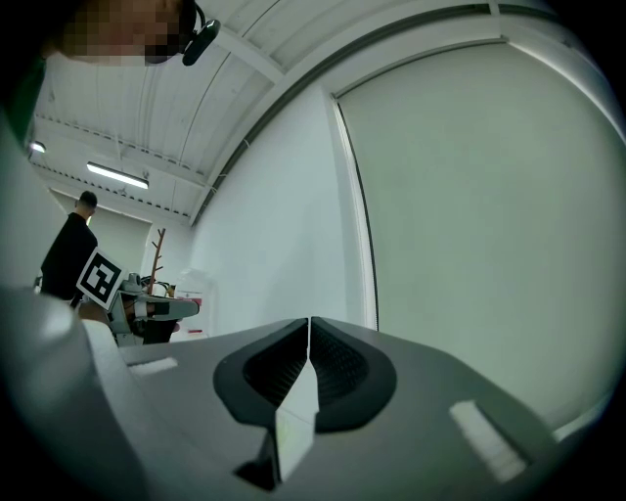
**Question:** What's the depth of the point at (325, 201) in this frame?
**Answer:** Roughly 48.7 centimetres

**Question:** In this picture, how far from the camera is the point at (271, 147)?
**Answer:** Roughly 96.2 centimetres

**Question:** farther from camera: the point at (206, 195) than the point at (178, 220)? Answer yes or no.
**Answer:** No

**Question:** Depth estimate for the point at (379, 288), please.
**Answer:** Roughly 42.8 centimetres

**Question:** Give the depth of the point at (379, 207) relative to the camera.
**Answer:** Roughly 49.0 centimetres

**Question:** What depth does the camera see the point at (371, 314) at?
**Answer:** Roughly 37.9 centimetres

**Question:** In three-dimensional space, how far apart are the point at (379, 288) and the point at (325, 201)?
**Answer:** Roughly 33.3 centimetres

